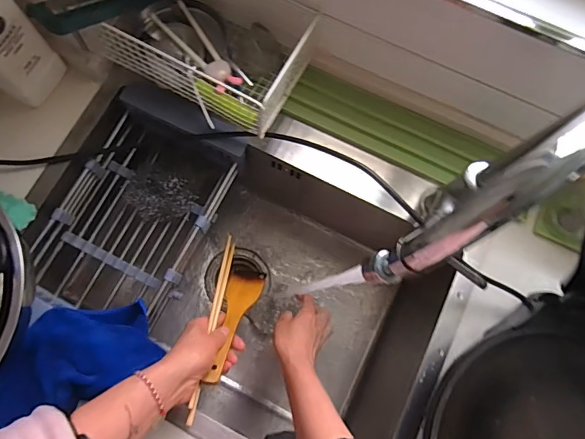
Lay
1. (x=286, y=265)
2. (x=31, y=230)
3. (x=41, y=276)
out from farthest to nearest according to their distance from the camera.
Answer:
(x=286, y=265), (x=41, y=276), (x=31, y=230)

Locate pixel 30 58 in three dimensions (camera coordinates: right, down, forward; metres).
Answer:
(-0.334, -0.206, 0.531)

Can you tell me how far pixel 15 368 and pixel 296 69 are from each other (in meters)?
0.504

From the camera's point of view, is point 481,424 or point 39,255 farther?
point 39,255

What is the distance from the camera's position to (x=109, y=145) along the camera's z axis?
25.07 inches

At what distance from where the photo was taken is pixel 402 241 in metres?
0.295

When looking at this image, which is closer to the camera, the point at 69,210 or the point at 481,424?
the point at 481,424

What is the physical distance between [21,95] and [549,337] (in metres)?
0.712

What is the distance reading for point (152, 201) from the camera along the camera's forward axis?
0.627 m

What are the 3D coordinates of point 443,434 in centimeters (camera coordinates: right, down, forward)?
(15.9, 22.7, 49.0)

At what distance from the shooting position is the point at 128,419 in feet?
1.354

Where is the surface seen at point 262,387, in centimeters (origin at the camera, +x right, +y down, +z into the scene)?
(-5.1, 27.5, 74.0)

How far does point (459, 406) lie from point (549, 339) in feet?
0.424

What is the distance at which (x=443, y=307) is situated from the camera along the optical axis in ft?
1.904

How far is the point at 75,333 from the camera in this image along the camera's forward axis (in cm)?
50.8

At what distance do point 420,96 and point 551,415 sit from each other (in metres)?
0.409

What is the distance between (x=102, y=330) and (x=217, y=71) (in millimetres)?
358

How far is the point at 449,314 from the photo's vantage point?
0.577m

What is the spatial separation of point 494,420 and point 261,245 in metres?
0.422

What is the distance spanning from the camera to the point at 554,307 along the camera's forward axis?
0.521 meters

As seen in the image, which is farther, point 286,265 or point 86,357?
point 286,265

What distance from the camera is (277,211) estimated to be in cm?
78.6

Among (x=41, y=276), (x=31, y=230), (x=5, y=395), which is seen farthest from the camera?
(x=41, y=276)
